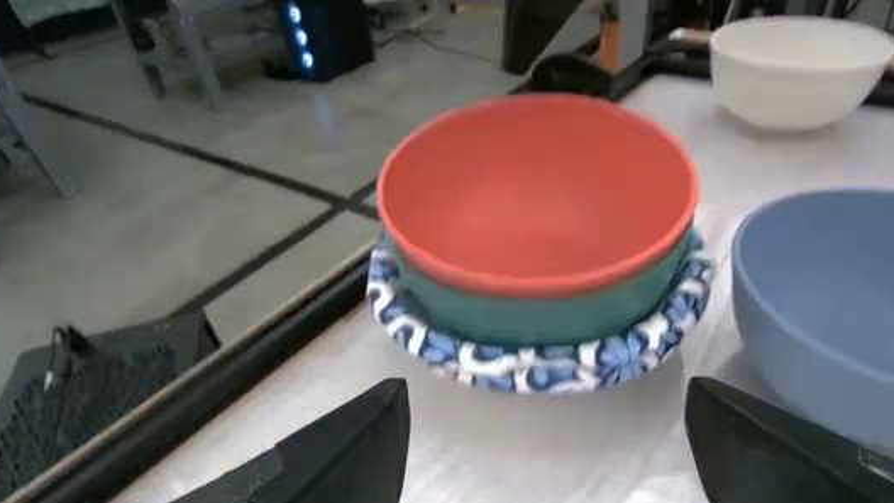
**I need the approach-axis distance from the fingertips to the blue-patterned white bowl seen at x=525, y=359. Answer in inches. Answer in JSON.**
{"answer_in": 5.1}

**my fingertips and the teal bowl seen at x=532, y=309, less than 2.8 inches apart? Answer in JSON.**
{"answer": false}

